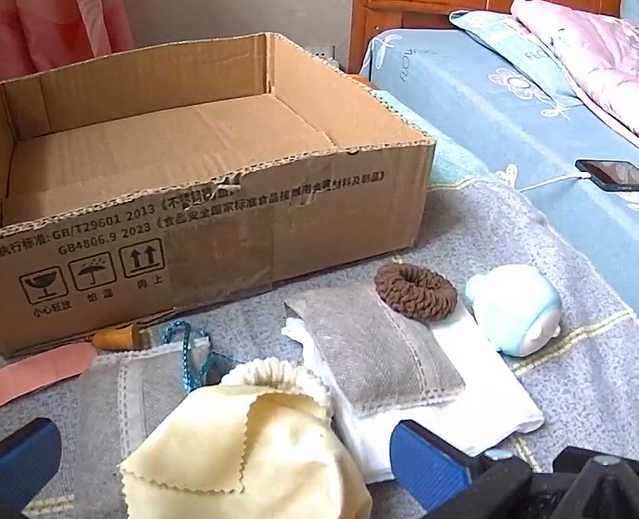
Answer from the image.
Tell me the distance from the viewpoint to the spot at x=262, y=49. Give it in centimetres. Round it. Spell it out.

forty-four centimetres

If I drew a straight line from the spot at x=156, y=499 to the spot at x=285, y=183, how long would it be (centimetres)? Round it. Spell it out.

fifteen centimetres

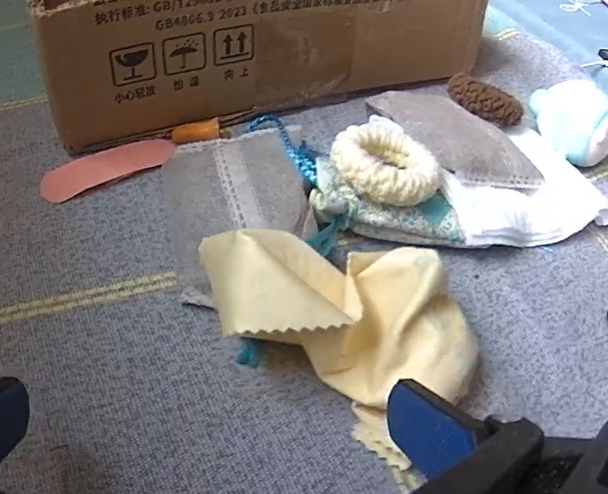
Tell me the distance from the viewpoint to the spot at x=426, y=371. Give it in centimetres. Round it. Spell it out.

sixteen centimetres

If I drew a straight line from the spot at x=66, y=217 to the spot at x=249, y=65, how long would it be (centimetres)? Round it. Spell it out.

eleven centimetres

